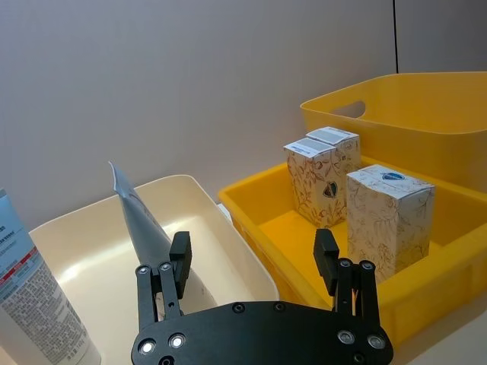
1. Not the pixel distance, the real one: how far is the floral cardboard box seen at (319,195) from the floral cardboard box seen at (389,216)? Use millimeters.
123 mm.
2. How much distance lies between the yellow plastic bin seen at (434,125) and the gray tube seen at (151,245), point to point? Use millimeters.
497 mm.
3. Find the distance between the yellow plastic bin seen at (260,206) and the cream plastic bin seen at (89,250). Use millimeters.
264 mm.
